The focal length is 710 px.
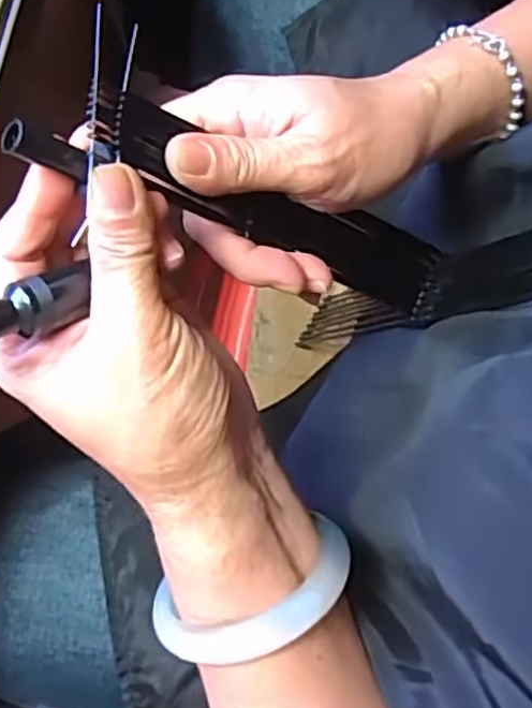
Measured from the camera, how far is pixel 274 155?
0.24m

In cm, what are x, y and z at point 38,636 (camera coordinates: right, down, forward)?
(-12.6, 14.9, 40.9)

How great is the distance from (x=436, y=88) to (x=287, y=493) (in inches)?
6.20

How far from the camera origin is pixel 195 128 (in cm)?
23.9

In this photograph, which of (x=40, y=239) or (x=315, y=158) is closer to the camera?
(x=40, y=239)

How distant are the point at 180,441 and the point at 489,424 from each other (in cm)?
9.6

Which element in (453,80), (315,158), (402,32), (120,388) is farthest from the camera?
(402,32)

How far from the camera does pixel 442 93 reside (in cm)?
26.6

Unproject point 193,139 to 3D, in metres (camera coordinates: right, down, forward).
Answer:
(-0.024, -0.072, 0.226)

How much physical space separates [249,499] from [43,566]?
0.22 metres

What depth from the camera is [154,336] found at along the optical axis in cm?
20.4

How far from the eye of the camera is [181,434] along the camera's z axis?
0.21 meters

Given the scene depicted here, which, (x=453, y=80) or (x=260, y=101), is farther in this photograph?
(x=453, y=80)

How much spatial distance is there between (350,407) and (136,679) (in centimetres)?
18.6

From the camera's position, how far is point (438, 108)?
26.5cm

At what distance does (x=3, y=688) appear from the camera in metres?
0.43

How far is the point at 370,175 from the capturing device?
25.1 cm

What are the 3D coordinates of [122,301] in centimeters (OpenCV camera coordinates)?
(-4.2, -1.5, 20.3)

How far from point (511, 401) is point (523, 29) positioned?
162mm

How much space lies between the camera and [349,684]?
253mm

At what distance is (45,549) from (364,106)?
0.30 metres

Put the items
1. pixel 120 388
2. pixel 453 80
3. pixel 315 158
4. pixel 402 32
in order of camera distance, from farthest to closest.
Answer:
pixel 402 32, pixel 453 80, pixel 315 158, pixel 120 388
